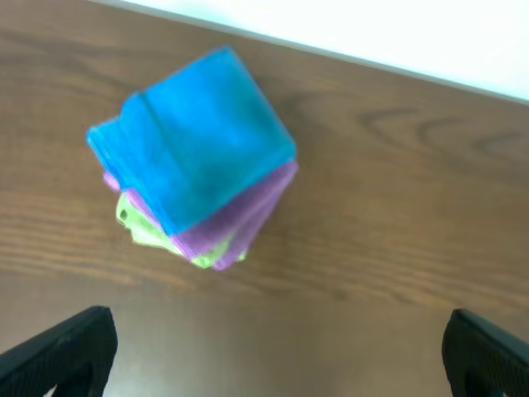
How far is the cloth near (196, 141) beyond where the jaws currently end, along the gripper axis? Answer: Approx. 23.6 centimeters.
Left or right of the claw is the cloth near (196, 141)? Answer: Left.
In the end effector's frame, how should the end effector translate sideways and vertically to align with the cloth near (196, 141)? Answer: 7.0 centimeters left, 2.2 centimeters down.
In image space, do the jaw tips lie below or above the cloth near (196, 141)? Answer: Below.
